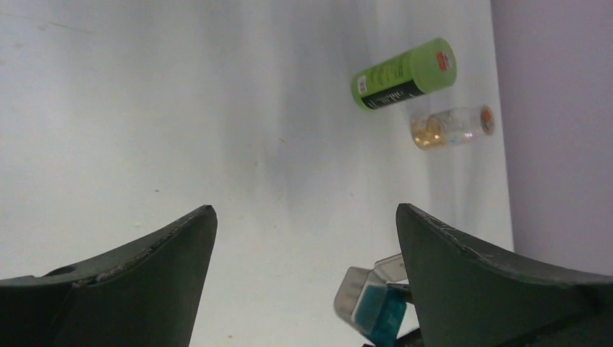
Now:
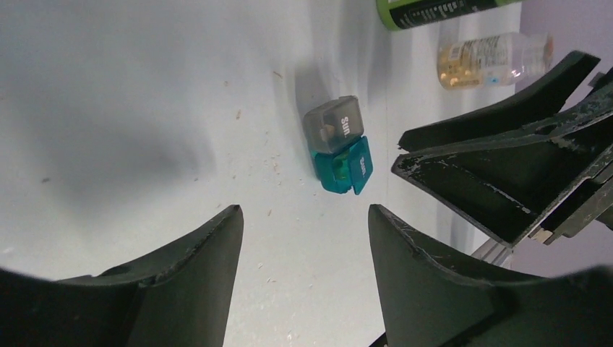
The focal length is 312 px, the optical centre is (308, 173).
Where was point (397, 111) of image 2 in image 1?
[376, 165]
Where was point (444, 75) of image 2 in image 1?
[417, 139]
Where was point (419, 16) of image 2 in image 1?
[380, 101]
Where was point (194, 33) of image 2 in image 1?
[233, 119]
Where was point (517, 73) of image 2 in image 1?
[468, 135]
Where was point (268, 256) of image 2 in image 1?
[274, 257]
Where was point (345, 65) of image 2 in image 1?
[330, 134]
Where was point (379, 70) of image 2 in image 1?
[358, 137]
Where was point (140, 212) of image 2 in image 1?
hidden
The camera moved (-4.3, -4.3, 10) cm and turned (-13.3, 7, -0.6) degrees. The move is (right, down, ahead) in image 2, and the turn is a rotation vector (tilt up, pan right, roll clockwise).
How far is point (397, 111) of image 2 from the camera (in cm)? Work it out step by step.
In image 1: (376, 165)
Lens distortion: small
Without the rotation = (376, 165) rotated by (13.3, -7, 0.6) degrees = (339, 92)
Disparity in x = 339 − 397 = -58 px
Pixels from centre = 339 − 308 = 31 px
Depth = (focal length × move right − pixels from centre × move ahead) / disparity = (312 × (-4.3) − 31 × 10) / (-58) = (-1341.6 − 310) / (-58) = -1651.6 / (-58) = 28.5 cm
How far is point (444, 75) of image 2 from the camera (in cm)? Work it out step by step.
In image 1: (417, 139)
Lens distortion: small
Without the rotation = (417, 139) rotated by (13.3, -7, 0.6) degrees = (381, 66)
Disparity in x = 381 − 444 = -63 px
Pixels from centre = 381 − 308 = 73 px
Depth = (focal length × move right − pixels from centre × move ahead) / disparity = (312 × (-4.3) − 73 × 10) / (-63) = (-1341.6 − 730) / (-63) = -2071.6 / (-63) = 32.9 cm
